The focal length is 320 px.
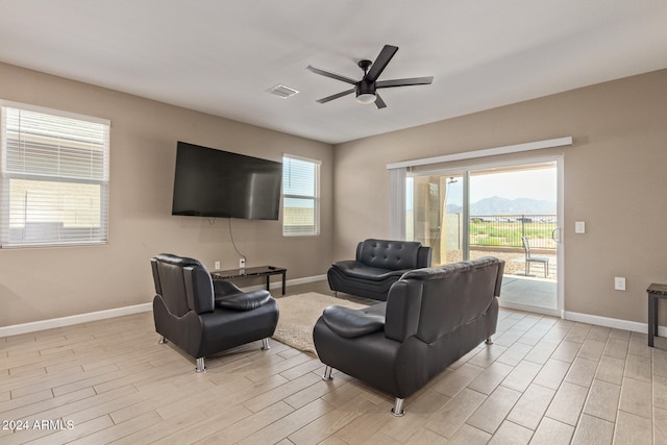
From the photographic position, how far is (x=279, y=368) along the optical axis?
2.62 meters

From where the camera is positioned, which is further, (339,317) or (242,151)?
(242,151)

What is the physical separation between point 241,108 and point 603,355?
16.6 ft

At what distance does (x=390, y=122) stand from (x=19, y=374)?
205 inches

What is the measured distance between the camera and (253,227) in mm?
5461

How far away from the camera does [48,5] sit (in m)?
2.43

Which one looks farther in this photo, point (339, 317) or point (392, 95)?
point (392, 95)

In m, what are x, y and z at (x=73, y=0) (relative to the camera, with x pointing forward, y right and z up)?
(2.37, -1.93, 1.65)

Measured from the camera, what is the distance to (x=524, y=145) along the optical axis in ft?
13.9

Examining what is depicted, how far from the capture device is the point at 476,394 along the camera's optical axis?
2.22 meters

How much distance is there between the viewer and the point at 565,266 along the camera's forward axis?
402 cm

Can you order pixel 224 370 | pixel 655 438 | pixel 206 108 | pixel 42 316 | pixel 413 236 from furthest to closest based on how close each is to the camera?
pixel 413 236 > pixel 206 108 > pixel 42 316 > pixel 224 370 > pixel 655 438

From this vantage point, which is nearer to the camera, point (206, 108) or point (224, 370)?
point (224, 370)

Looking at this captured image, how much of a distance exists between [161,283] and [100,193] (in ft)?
5.95

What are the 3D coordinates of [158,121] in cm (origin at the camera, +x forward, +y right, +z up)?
(438, -239, 139)

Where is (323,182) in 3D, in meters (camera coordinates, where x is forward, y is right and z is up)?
(6.64, -0.21, 0.82)

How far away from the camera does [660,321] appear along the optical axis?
3.40m

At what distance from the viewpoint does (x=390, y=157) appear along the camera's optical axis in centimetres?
586

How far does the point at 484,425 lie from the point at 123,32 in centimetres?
401

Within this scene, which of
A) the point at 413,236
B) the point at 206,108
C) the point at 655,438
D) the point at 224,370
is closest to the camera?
the point at 655,438

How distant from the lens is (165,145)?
4.45 m

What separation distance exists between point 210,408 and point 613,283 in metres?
4.35

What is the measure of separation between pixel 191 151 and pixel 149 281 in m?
1.85
